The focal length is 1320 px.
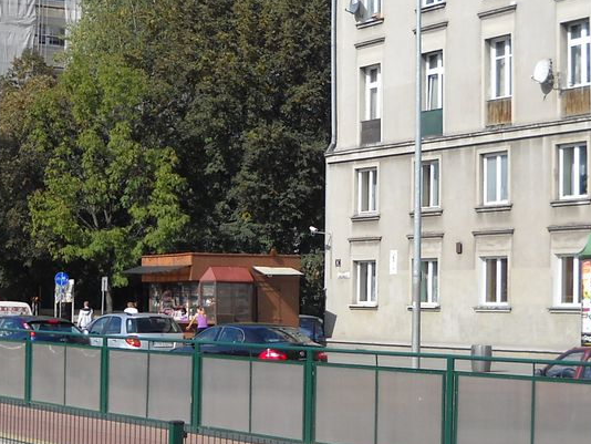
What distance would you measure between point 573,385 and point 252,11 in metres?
44.4

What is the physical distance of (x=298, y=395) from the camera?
55.5 ft

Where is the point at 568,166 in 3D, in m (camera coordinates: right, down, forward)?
(7.36, -1.50, 36.51)

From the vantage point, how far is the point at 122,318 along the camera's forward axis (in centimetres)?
3569

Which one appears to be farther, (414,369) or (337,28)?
(337,28)

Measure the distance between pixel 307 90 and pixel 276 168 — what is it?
3.88m

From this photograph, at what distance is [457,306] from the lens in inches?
1540

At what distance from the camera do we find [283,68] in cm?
5685

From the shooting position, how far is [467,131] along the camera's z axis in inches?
1548

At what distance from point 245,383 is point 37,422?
9267mm

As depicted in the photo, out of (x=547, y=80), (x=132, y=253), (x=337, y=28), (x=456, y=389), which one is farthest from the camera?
(x=132, y=253)

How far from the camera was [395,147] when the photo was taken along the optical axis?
136ft

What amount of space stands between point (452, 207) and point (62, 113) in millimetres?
25213

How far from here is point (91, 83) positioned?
58.4 meters

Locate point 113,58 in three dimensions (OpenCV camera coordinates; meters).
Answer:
(-8.45, -7.62, 60.82)

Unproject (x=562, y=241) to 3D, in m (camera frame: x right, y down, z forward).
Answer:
(7.15, 0.53, 36.19)

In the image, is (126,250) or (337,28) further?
(126,250)

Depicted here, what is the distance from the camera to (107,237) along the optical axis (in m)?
56.2

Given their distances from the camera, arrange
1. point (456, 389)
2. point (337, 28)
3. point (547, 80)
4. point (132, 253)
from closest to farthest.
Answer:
point (456, 389), point (547, 80), point (337, 28), point (132, 253)

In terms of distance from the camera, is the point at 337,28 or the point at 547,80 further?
the point at 337,28

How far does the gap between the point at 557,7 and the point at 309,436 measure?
2311 centimetres

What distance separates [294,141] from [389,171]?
50.4 ft

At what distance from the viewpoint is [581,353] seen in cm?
2294
